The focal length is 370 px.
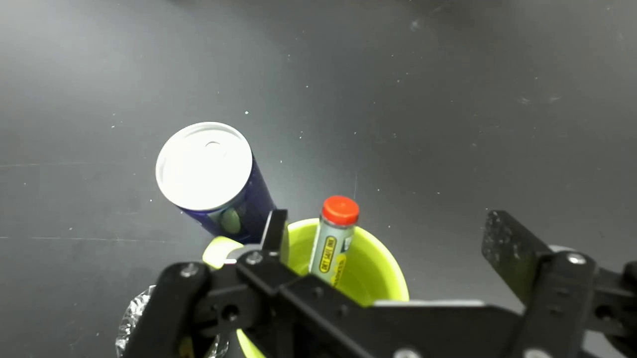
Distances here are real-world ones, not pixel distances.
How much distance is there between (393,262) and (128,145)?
0.255 metres

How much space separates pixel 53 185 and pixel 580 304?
35.7 cm

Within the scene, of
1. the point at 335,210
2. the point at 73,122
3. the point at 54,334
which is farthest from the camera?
the point at 73,122

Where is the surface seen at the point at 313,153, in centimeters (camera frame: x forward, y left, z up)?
(31.0, 0.6, 2.3)

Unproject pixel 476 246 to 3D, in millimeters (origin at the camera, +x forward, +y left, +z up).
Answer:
(278, -118, -50)

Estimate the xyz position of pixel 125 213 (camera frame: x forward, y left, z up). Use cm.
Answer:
(29.2, 15.6, -2.6)

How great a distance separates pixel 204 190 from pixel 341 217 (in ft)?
0.246

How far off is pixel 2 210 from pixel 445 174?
361 millimetres

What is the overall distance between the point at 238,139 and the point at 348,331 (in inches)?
5.59

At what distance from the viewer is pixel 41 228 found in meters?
0.289

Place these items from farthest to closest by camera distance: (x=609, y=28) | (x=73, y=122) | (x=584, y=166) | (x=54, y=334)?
(x=609, y=28) > (x=73, y=122) > (x=584, y=166) > (x=54, y=334)

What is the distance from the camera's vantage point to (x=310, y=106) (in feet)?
1.078

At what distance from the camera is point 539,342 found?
73mm

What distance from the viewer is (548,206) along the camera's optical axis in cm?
29.0

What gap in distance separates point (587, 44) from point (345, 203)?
13.29 inches

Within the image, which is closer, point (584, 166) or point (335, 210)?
point (335, 210)

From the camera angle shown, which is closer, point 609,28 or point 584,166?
point 584,166

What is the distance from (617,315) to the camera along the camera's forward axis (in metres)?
0.112

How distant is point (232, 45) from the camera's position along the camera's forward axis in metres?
0.357

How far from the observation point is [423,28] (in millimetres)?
362

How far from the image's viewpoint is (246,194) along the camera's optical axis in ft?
0.650

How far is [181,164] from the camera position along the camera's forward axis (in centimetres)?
19.4
